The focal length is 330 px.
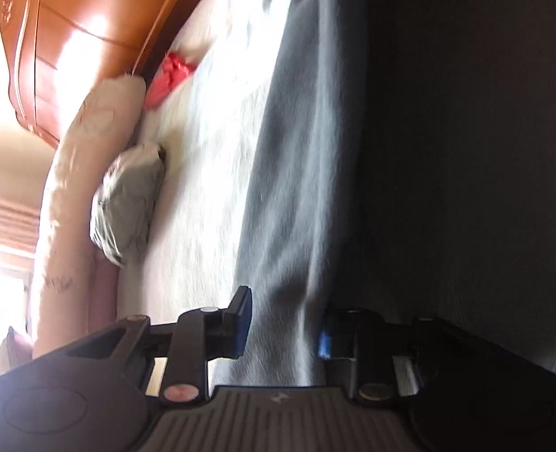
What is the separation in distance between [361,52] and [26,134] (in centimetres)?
204.9

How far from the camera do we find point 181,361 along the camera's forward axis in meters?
0.074

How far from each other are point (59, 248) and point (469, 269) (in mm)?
754

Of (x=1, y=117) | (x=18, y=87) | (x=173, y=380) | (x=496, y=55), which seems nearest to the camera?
(x=173, y=380)

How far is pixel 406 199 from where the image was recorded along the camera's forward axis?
127mm

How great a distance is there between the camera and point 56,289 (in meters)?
0.589

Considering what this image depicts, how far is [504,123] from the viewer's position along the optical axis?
0.318ft

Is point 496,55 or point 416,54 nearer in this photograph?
point 496,55

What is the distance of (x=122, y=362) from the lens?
0.070m

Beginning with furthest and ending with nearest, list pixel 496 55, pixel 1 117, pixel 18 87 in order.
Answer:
1. pixel 1 117
2. pixel 18 87
3. pixel 496 55

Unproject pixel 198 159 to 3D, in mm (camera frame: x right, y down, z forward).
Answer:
(-90, -75, 365)

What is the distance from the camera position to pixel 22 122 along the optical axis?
1251mm

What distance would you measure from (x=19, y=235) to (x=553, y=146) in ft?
8.189

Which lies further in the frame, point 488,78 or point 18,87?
point 18,87

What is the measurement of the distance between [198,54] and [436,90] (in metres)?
0.472

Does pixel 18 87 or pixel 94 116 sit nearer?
pixel 94 116

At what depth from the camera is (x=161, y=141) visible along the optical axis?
0.561 m

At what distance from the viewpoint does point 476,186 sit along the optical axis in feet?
0.340

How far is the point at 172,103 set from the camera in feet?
1.844

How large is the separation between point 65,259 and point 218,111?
1.685ft

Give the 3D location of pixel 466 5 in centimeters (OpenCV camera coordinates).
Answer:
(8.6, -10.0, 10.9)

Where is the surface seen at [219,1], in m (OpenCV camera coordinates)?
(-0.101, -0.382, 0.469)

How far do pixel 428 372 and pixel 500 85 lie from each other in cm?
10.6
